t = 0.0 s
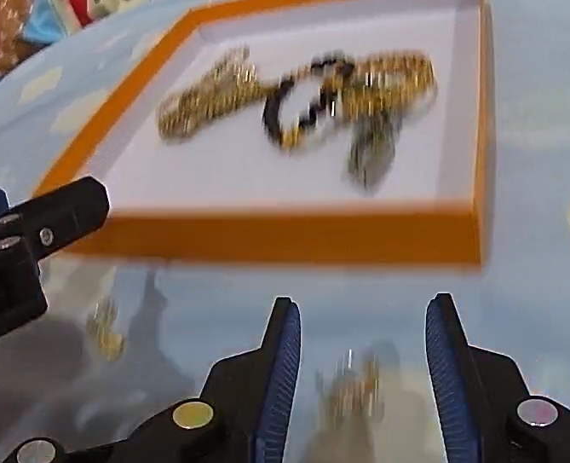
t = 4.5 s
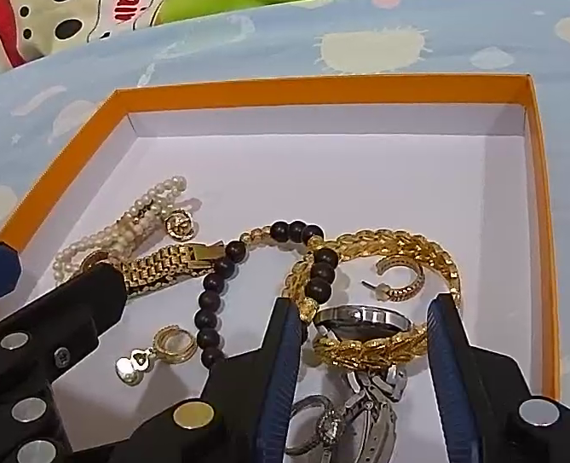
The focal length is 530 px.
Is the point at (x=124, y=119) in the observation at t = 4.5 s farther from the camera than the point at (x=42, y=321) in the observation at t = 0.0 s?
yep
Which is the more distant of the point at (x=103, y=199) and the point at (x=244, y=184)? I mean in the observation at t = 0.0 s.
the point at (x=244, y=184)
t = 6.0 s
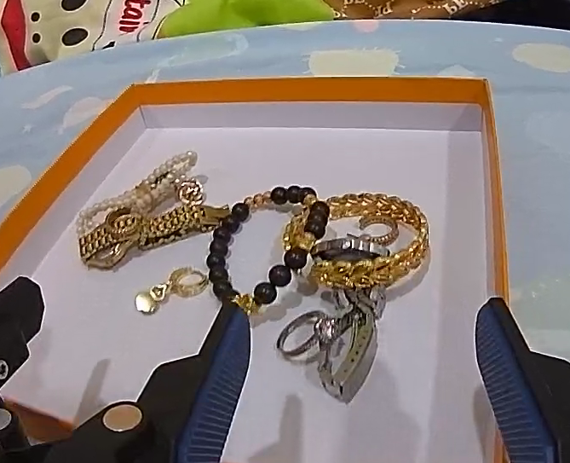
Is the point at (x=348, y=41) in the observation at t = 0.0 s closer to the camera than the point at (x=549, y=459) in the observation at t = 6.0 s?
nope
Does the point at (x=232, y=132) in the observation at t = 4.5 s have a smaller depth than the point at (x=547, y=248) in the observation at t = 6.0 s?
nope
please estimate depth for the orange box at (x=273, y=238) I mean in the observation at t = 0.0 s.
18.6 cm
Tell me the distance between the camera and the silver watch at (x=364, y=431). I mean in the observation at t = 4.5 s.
13.5 cm
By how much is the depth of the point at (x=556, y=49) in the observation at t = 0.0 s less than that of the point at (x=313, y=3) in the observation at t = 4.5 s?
10.7 cm
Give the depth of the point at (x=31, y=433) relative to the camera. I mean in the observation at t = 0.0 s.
18.6 cm
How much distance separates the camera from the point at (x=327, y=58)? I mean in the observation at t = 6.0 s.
35.4 cm
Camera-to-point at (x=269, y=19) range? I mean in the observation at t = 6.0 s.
41.0 cm
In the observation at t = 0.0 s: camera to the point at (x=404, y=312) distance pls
16.9 cm
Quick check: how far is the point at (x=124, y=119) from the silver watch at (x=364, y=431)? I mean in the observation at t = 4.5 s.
20.8 cm
